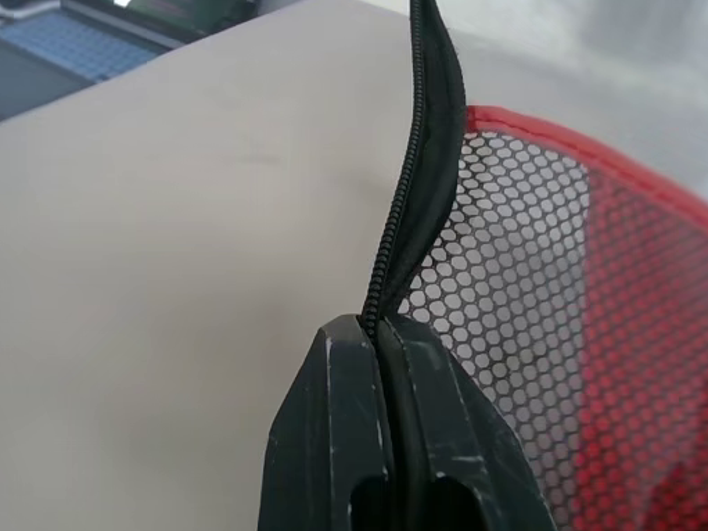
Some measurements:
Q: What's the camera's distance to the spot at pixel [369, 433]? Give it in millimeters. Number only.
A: 63
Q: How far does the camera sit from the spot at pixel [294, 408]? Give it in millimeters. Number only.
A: 70
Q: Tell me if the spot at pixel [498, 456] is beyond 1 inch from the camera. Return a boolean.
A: True
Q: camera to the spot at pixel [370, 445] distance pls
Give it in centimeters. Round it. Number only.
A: 6
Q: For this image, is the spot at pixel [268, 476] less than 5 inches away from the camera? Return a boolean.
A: True
